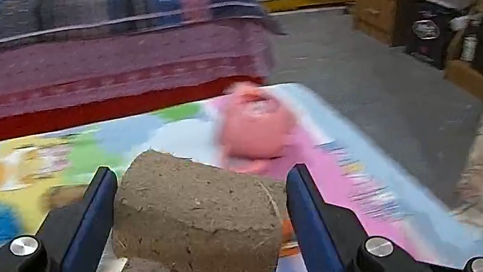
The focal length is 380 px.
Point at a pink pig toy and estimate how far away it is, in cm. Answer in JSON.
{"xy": [259, 124], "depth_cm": 38.2}
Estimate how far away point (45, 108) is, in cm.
110.5
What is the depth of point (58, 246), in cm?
7.6
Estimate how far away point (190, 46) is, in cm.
113.9
